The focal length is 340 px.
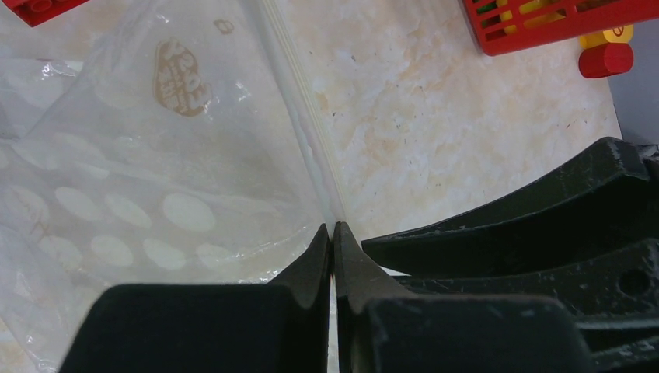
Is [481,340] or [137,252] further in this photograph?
[137,252]

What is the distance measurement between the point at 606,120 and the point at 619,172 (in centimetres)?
49.5

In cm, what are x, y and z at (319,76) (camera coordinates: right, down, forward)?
(-1.5, -10.5, 32.0)

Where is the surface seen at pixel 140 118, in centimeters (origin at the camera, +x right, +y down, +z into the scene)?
(-15.4, -5.4, 26.3)

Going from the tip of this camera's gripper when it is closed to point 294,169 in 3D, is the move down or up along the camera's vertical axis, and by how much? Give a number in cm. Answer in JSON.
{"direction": "up", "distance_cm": 3.5}

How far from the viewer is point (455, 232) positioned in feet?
0.490

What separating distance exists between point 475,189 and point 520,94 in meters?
0.138

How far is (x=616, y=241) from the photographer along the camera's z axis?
11.9 cm

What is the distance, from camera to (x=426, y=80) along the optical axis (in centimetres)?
36.6

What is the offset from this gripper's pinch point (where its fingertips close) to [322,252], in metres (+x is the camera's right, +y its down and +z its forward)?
(-0.004, 0.001, -0.043)

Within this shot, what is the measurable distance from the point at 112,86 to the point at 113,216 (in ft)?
0.329

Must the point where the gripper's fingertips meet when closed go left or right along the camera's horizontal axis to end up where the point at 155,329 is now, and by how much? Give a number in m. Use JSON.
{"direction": "left", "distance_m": 0.017}

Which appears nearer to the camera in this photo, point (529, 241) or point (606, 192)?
point (606, 192)

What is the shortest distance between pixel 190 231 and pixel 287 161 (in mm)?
102

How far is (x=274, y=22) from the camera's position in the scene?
0.301 metres

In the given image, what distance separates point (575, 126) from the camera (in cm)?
46.5

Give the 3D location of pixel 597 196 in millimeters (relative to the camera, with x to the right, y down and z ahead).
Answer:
(93, 3, 118)

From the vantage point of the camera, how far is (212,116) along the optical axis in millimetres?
283

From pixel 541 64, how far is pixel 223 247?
1.460 feet

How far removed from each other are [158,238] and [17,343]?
0.117m

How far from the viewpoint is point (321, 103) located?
322mm

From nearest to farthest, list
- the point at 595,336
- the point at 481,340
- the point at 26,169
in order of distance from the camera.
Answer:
the point at 481,340, the point at 595,336, the point at 26,169

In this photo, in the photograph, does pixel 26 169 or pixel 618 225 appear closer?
pixel 618 225

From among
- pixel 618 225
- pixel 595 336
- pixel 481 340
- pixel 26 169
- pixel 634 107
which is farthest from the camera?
pixel 634 107

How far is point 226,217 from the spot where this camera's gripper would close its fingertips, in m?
0.171

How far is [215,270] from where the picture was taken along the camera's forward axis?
29.2 cm

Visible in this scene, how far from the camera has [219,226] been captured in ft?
0.951
